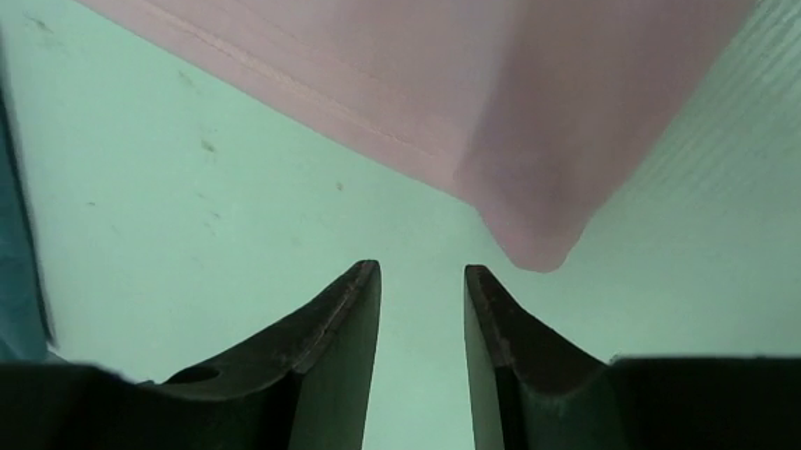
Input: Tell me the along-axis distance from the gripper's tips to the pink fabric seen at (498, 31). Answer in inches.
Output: 2.5 inches
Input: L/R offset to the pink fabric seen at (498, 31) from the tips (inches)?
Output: right: 0.9 inches
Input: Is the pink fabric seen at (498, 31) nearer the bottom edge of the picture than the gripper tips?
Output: no
